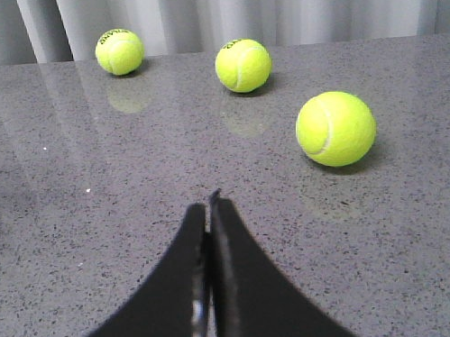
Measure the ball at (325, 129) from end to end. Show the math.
True size ~ 6.5 cm
Edges: (296, 129), (375, 129)
Size in the image = 375 - 296 = 79 px
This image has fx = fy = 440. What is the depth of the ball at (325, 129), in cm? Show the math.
Depth = focal length * true size / size in the image = 440 * 6.5 / 79 = 36.2 cm
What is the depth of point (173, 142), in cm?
47.2
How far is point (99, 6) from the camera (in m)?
0.72
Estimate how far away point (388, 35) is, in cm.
66.2
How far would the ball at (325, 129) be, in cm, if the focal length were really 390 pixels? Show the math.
Depth = focal length * true size / size in the image = 390 * 6.5 / 79 = 32.1 cm
